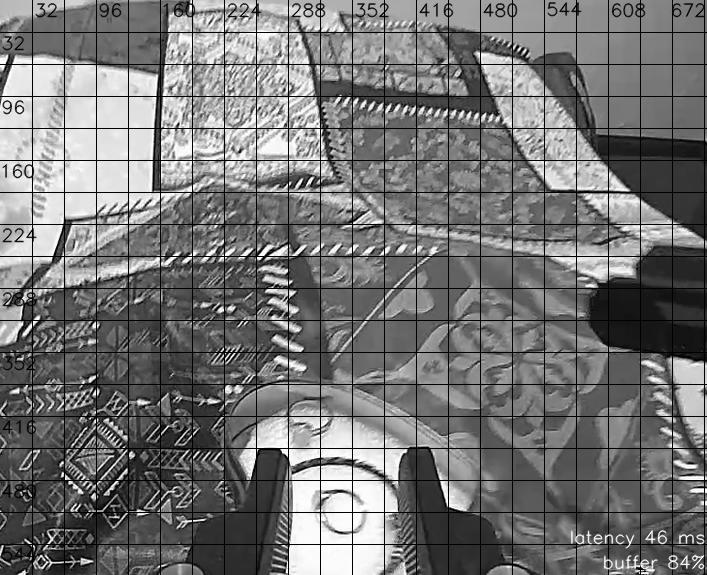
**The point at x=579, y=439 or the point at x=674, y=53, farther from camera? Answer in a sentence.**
Looking at the point at x=579, y=439 and the point at x=674, y=53, the one further back is the point at x=674, y=53.

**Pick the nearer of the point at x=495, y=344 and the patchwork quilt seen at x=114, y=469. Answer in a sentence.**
Between the point at x=495, y=344 and the patchwork quilt seen at x=114, y=469, the one more in the foreground is the patchwork quilt seen at x=114, y=469.

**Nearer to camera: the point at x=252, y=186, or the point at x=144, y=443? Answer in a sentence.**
Depth-wise, of the point at x=252, y=186 and the point at x=144, y=443, the nearer is the point at x=144, y=443.

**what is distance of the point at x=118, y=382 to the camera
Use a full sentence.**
The camera's distance to the point at x=118, y=382 comes out to 241 mm.

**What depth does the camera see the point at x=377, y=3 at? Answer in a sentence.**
In camera coordinates, the point at x=377, y=3 has a depth of 1388 mm.

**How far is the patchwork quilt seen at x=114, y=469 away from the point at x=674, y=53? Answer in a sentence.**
Going straight from the patchwork quilt seen at x=114, y=469 to the point at x=674, y=53 covers 2121 mm.

